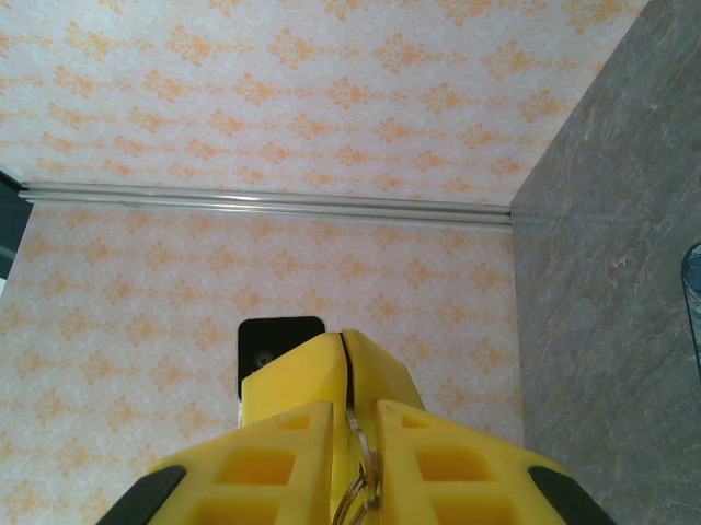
- how much behind point column 551, row 326 is point column 172, row 444
A. 35 millimetres B. 72 millimetres C. 148 millimetres D. 17 millimetres
- C
- Of point column 253, row 236 and point column 187, row 71, is the latter farther from the camera?
A. Yes B. No
- B
- Has point column 312, row 247 got more than 480 millimetres of space between it and the camera?
A. No B. Yes
- B
- Which object, point column 81, row 121 or point column 575, row 442, has more distance to the camera?
A. point column 81, row 121 B. point column 575, row 442
- A
- Let me check the distance from point column 575, row 442 to point column 81, row 121.
A. 433 millimetres B. 1491 millimetres C. 804 millimetres
- C
- dist point column 312, row 247 to point column 253, row 236?
A. 117 millimetres B. 55 millimetres
- A
- How long would a straight line from point column 172, row 444 to point column 187, row 71 be?
A. 392 millimetres B. 267 millimetres C. 574 millimetres D. 840 millimetres
- C
